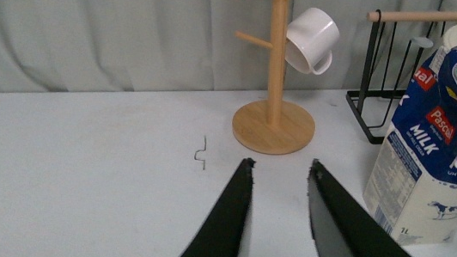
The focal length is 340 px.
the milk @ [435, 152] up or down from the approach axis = Down.
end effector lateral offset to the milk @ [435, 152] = 0.162 meters to the right.
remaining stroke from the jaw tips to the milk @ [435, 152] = 0.155 meters.
